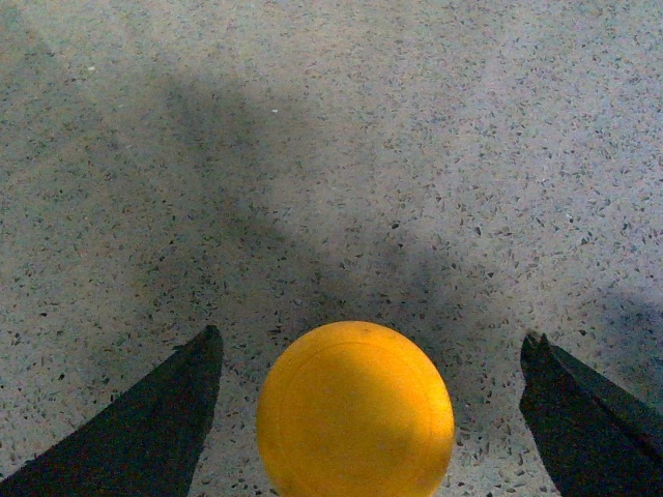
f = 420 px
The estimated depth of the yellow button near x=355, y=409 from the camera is 0.077 meters.
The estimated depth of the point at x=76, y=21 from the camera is 0.256 meters.
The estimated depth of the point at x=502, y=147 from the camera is 0.193 meters.
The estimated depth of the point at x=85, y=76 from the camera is 0.233 meters.
